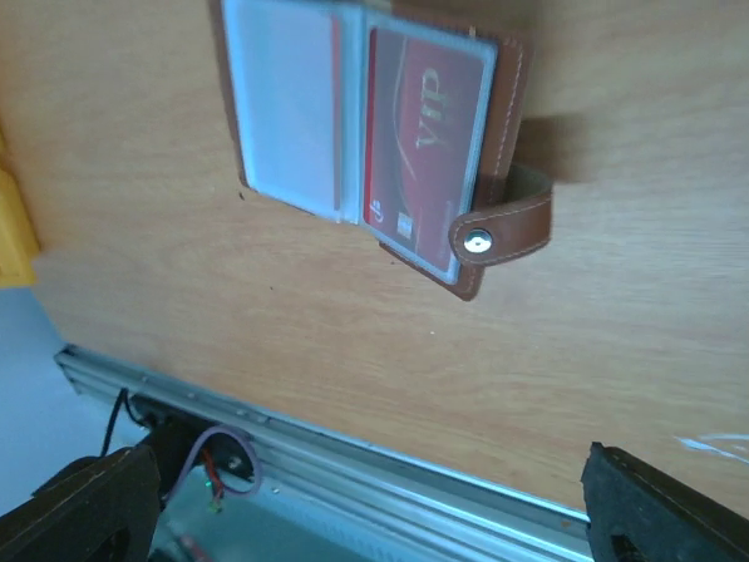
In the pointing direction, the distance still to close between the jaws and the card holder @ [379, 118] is 13.8 cm.
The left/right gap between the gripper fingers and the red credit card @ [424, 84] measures 1.9 cm right.
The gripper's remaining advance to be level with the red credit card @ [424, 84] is 11.8 cm.
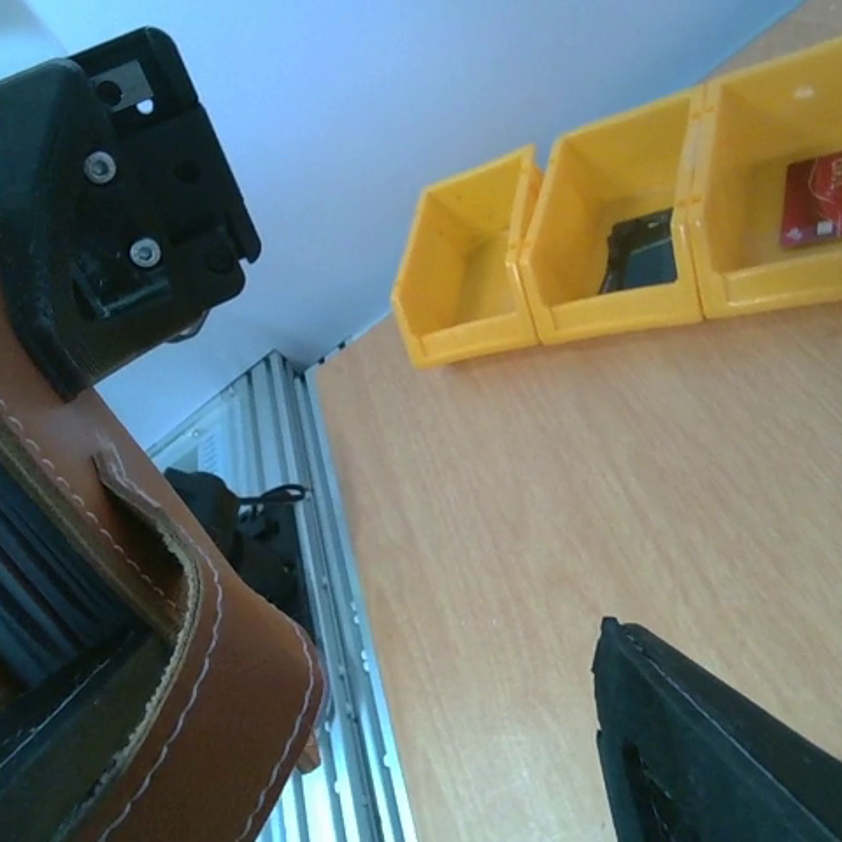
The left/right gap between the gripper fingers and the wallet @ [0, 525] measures 5.0 cm left.
